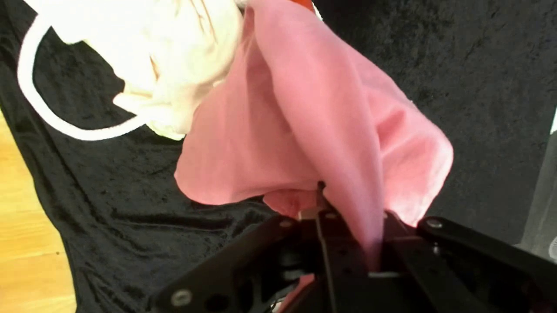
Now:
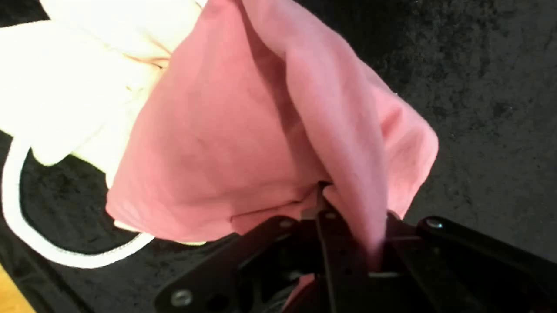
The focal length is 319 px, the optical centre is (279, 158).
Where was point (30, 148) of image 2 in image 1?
[51, 27]
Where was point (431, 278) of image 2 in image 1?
on the gripper
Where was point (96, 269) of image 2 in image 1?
[85, 142]
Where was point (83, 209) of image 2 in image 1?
[84, 90]
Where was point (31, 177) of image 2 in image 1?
[46, 52]
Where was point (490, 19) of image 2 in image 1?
[431, 22]
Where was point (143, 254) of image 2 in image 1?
[126, 139]
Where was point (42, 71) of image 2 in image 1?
out of view
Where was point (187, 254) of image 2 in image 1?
[162, 148]
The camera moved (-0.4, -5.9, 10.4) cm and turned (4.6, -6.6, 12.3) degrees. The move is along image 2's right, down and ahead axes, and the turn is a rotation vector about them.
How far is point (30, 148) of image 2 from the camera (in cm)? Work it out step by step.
Same point in image 1: (51, 27)
Lens distortion: small
Without the rotation = (51, 27) rotated by (-4.6, 6.6, -12.3) degrees = (89, 107)
Parallax in x = 89 - 30 = 59 px
Pixels from centre = 89 - 279 = -190 px
Depth = (focal length * move right - pixels from centre * move ahead) / parallax = (319 * (-0.4) - (-190) * 10.4) / 59 = (-127.6 - (-1976)) / 59 = 1848.4 / 59 = 31.3 cm
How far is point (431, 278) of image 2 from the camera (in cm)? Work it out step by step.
Same point in image 1: it moves with the camera, so can't triangulate
Depth by eye ≈ 8.5 cm
